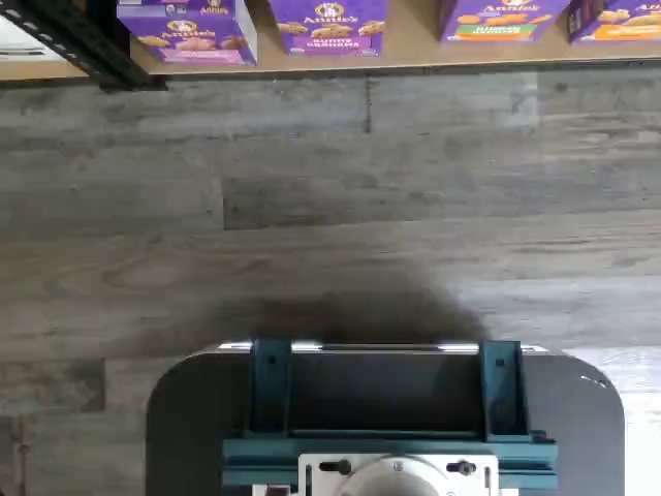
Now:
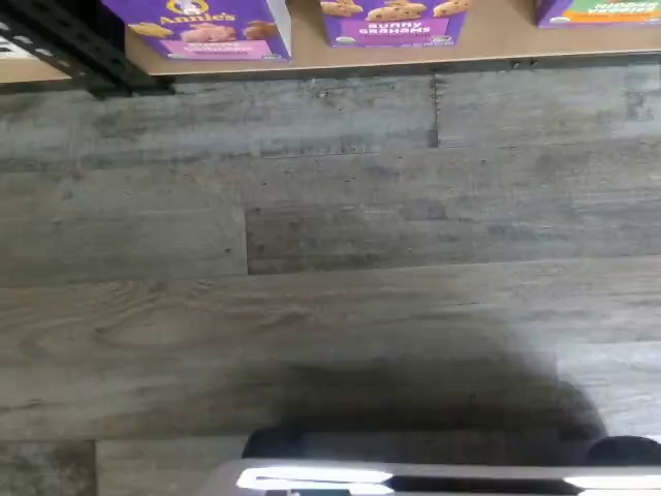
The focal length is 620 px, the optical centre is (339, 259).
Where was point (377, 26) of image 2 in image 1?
[319, 41]
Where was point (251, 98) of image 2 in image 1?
[227, 94]
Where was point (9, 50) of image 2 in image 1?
[43, 53]
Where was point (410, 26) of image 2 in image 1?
[343, 41]
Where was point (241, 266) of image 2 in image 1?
[219, 223]
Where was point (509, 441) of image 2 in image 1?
hidden
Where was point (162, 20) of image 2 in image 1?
[163, 34]
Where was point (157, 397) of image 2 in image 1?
[153, 325]
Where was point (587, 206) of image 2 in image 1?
[481, 178]
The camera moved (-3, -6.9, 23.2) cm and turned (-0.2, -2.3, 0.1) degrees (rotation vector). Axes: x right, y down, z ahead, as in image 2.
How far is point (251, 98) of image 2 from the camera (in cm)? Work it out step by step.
In image 1: (227, 94)
Lens distortion: small
With the camera's turn undone = (227, 94) rotated by (0.2, 2.3, -0.1) degrees = (252, 93)
Shift in y = 93 - 98 = -5 px, too small to triangulate
Depth by eye ≈ 77.3 cm
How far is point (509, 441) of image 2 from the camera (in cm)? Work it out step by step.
In image 1: hidden, so can't triangulate
Depth by eye ≈ 74.5 cm
